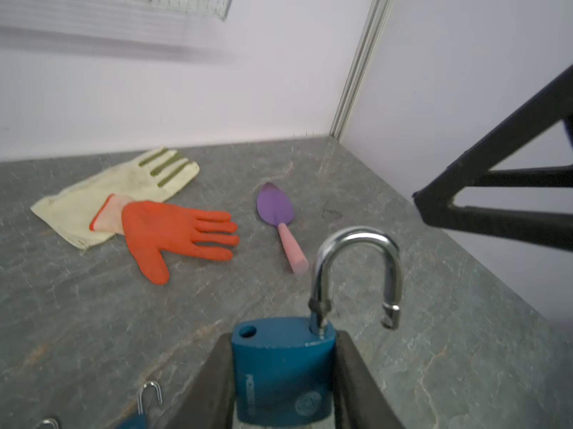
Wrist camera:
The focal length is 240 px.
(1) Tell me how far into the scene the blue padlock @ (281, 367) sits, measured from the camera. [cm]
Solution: About 8.3cm.
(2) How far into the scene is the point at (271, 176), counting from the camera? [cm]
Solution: I'd estimate 55.1cm.
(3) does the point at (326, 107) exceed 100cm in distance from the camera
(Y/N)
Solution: N
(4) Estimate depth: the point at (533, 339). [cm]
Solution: The camera is 39.4cm from the point at (533, 339).
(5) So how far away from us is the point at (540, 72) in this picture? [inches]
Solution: It's roughly 16.9in from the lens.
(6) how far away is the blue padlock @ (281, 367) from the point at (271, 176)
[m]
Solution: Just about 0.487m.
